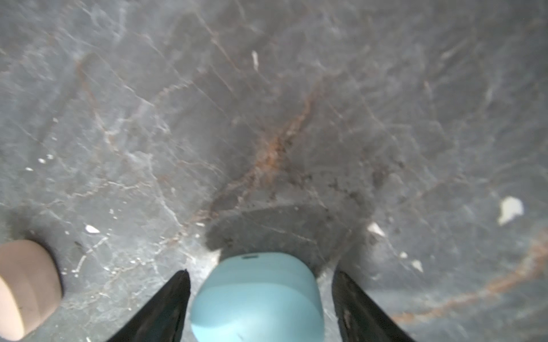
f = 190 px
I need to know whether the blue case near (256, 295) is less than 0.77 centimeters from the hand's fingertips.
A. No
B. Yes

A

